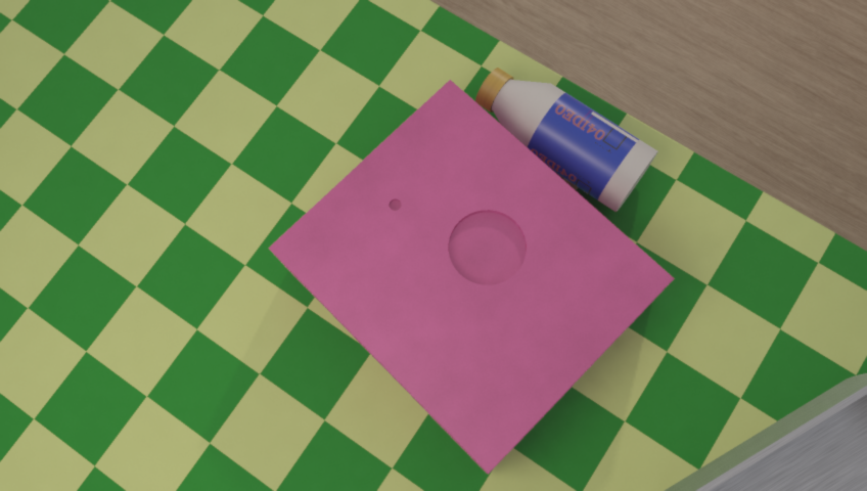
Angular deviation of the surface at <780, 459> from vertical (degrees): 90
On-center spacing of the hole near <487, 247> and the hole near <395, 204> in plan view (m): 0.07
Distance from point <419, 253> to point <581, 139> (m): 0.14
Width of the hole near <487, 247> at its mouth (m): 0.05
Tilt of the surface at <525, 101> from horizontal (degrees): 28
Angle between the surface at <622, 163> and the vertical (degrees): 79
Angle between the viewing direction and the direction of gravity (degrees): 16
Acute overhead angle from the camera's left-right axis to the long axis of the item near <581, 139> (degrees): 37
